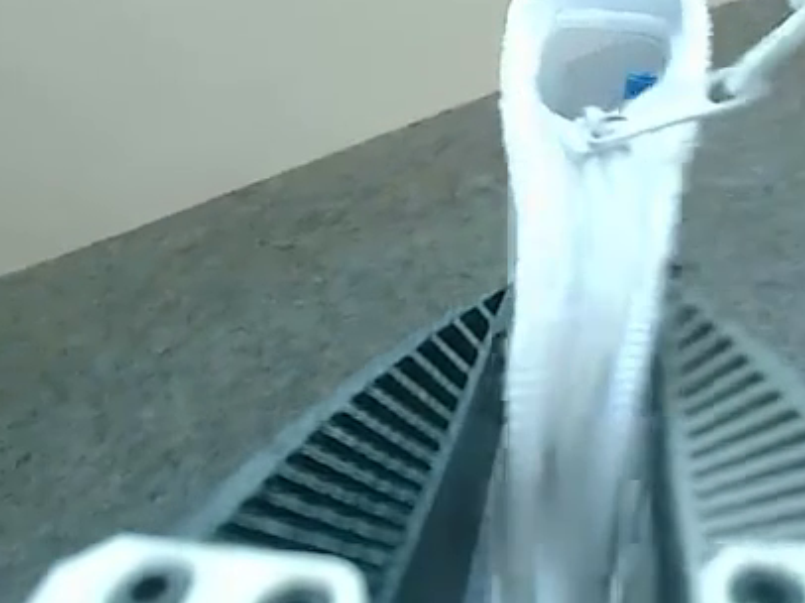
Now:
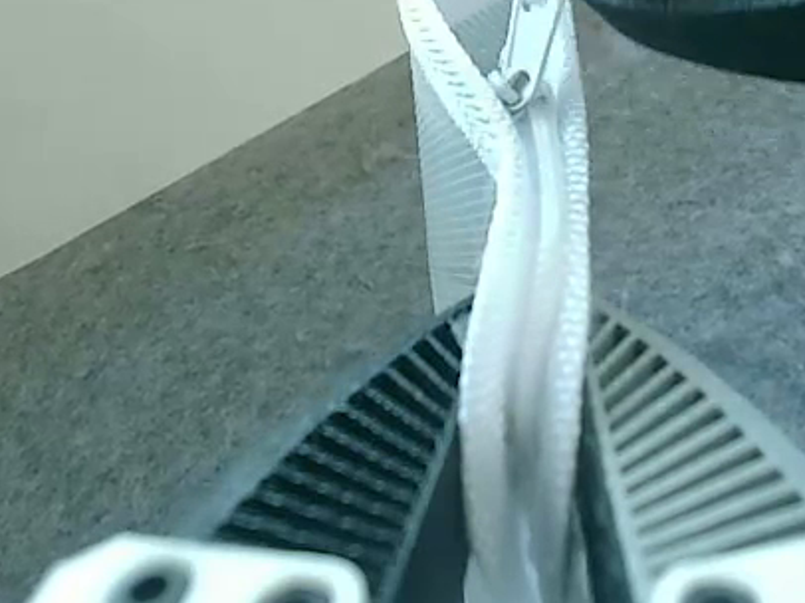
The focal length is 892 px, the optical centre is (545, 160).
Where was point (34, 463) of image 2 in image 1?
[102, 430]
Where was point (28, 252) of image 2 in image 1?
[125, 223]
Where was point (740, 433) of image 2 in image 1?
on the gripper
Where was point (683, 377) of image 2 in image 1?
on the gripper
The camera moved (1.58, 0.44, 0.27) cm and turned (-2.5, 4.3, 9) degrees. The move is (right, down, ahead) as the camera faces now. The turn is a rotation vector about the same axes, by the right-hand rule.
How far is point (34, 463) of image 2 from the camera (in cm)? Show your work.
Match in image 1: (102, 430)
Lens distortion: small
Corrected for the turn = (102, 430) rotated by (2.5, -4.3, -9) degrees = (69, 470)
Parallax in x = 69 − 34 = 35 px
Pixels from centre = 69 − 545 = -476 px
Depth = (focal length × move right − pixels from centre × move ahead) ÷ parallax = (892 × 1.58 − (-476) × 0.27) ÷ 35 = (1409.36 − (-128.52)) ÷ 35 = 1537.88 ÷ 35 = 43.9 cm
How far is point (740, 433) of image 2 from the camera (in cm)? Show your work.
Match in image 1: it moves with the camera, so can't triangulate
Depth by eye ≈ 9.3 cm
